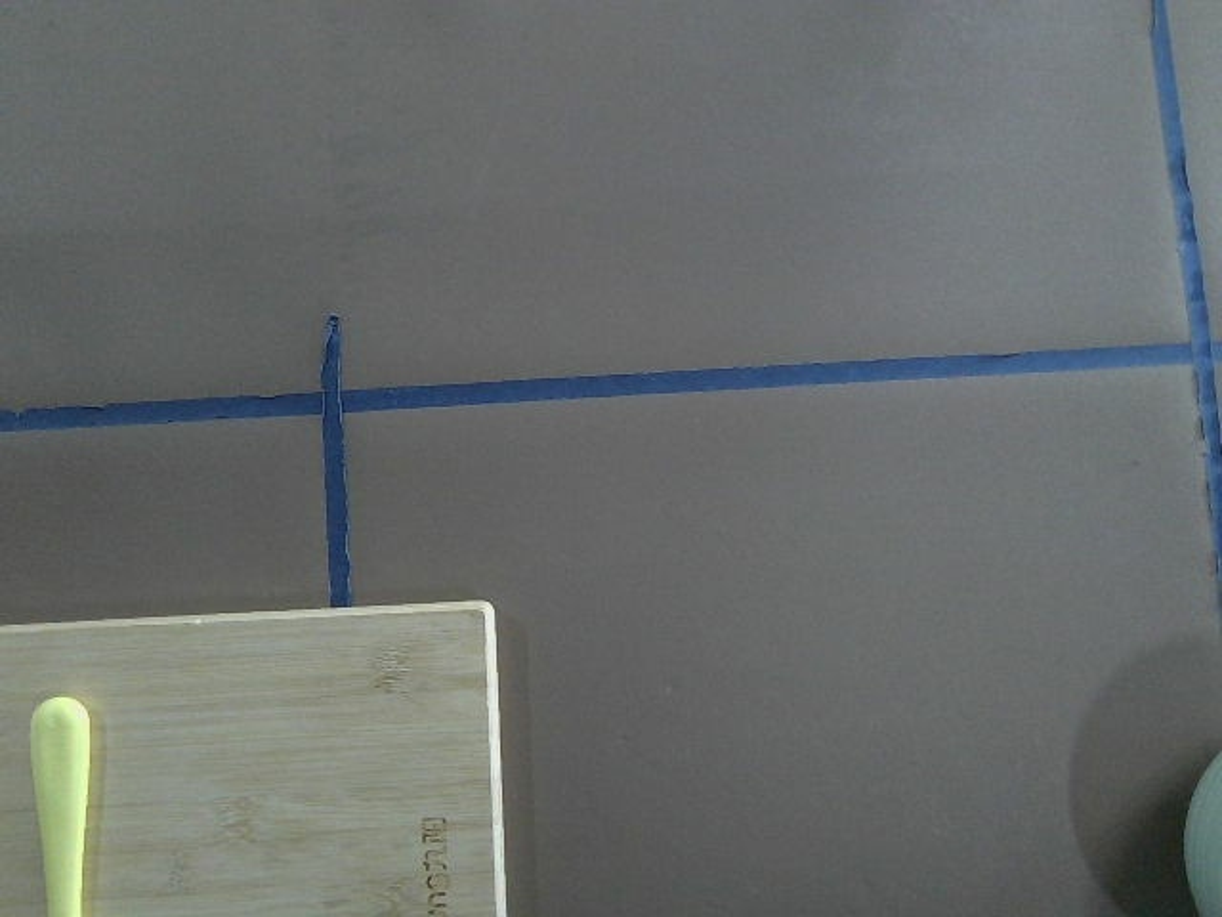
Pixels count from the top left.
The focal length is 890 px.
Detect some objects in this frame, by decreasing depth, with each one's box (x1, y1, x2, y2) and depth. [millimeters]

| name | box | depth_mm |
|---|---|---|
| wooden cutting board | [0, 602, 506, 917] | 368 |
| light green bowl | [1184, 755, 1222, 917] | 361 |
| yellow-green plastic utensil | [31, 697, 90, 917] | 355 |

